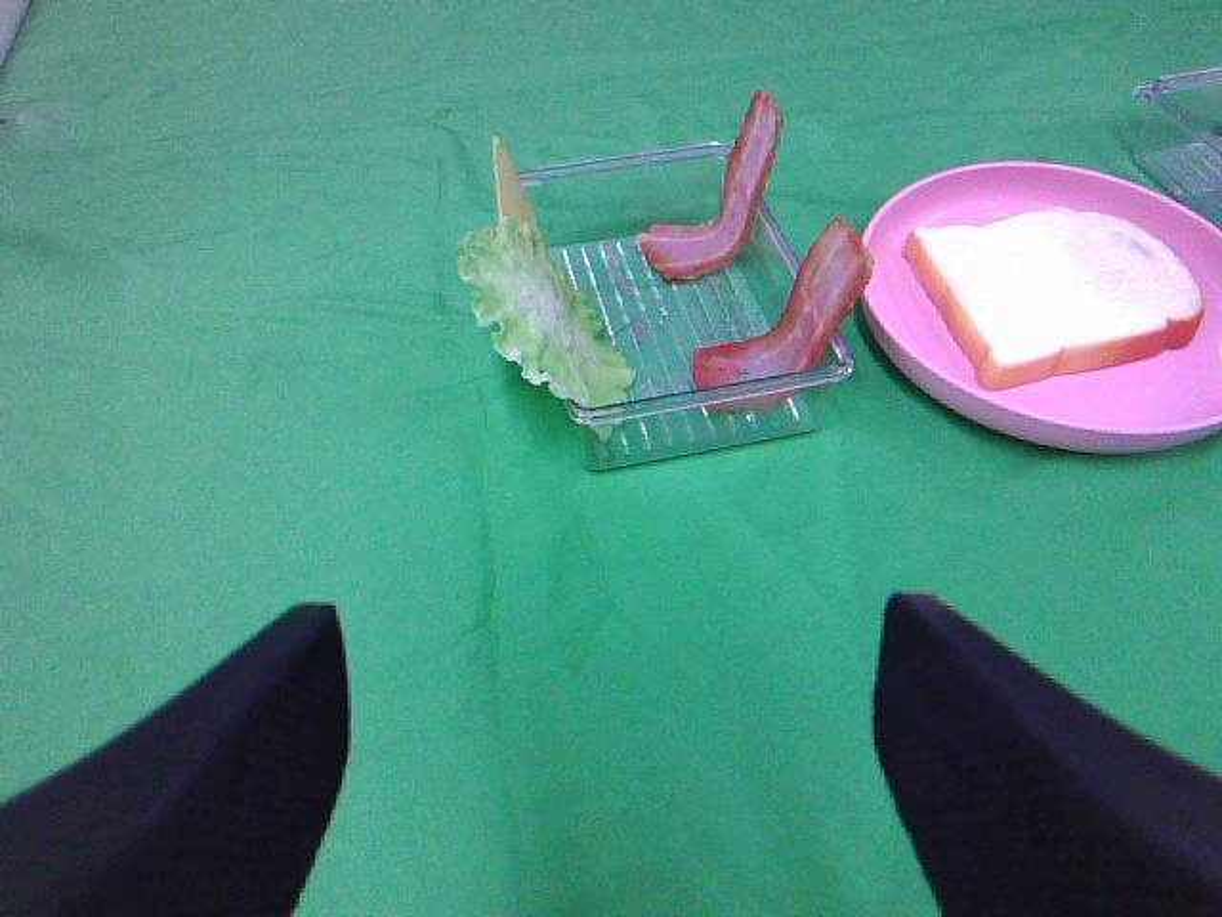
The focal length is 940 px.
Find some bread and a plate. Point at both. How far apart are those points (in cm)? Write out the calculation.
Bread: at (1045, 295), depth ~ 49.1 cm
Plate: at (1159, 402), depth ~ 47.2 cm
Gap across the image ~ 7.3 cm
Depth gap = 49.1 - 47.2 = 1.9 cm
Total distance = sqrt(gap across the image**2 + depth gap**2) = sqrt(7.3**2 + 1.9**2) = 7.5 cm
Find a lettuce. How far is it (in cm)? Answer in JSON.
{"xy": [545, 323], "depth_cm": 43.3}
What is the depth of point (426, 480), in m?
0.45
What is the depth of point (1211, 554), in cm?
42.0
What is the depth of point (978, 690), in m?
0.09
